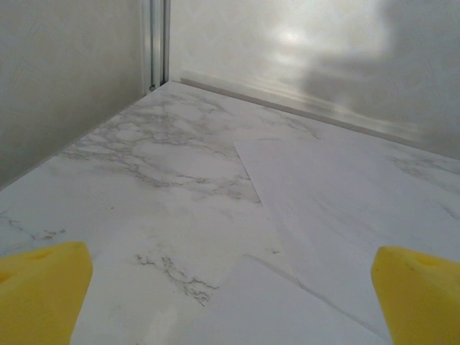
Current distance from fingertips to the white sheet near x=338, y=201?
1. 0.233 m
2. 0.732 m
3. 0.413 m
1
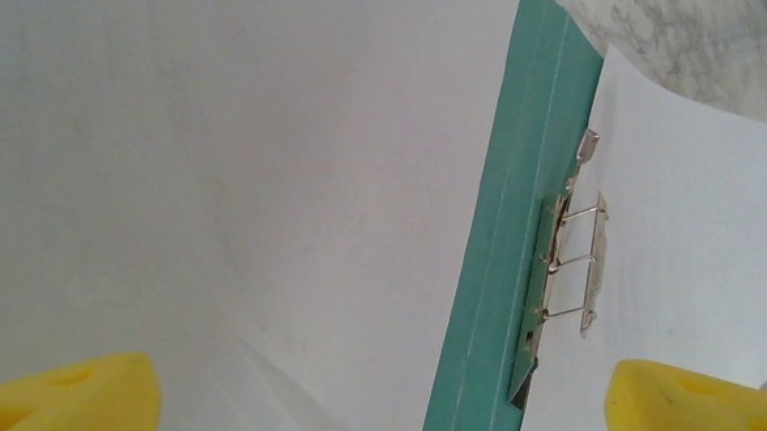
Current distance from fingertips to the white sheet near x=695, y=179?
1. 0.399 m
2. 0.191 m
1
